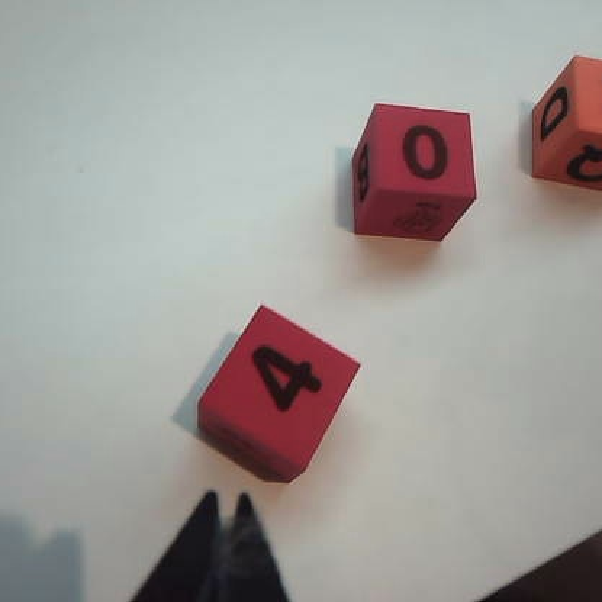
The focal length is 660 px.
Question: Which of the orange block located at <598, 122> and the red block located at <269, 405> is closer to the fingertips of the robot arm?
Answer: the red block

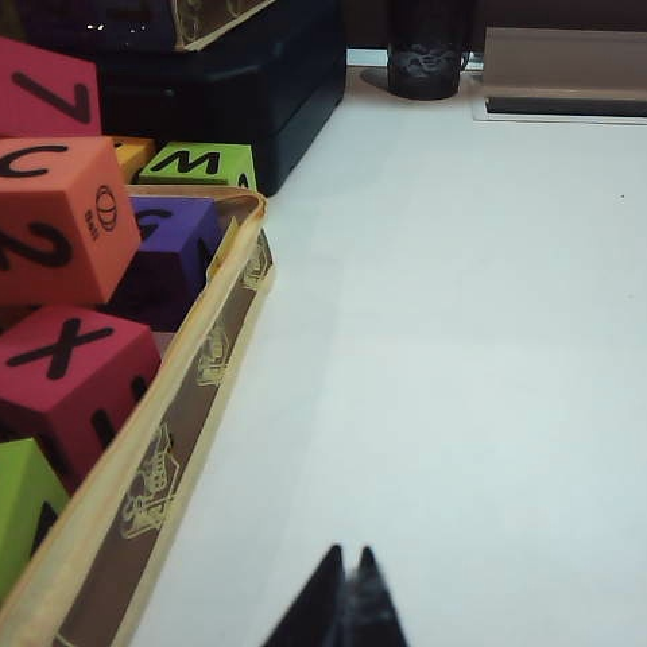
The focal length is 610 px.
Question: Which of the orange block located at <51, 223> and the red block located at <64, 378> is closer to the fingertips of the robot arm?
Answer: the red block

